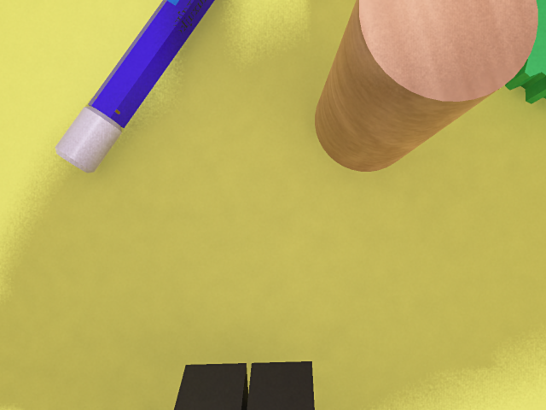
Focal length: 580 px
The depth of the cylinder at column 416, row 73 is 7.7 centimeters.
The surface at column 376, row 260 is at a depth of 13.8 centimeters.
Measured from the camera, the surface at column 153, row 27 is 13.2 centimeters away.
The surface at column 514, row 121 sits 14.2 centimeters from the camera.
The camera sees the surface at column 338, row 351 at a depth of 13.6 centimeters.
The surface at column 377, row 387 appears at a camera distance of 13.5 centimeters.
The picture puts the surface at column 155, row 71 at a depth of 13.4 centimeters.
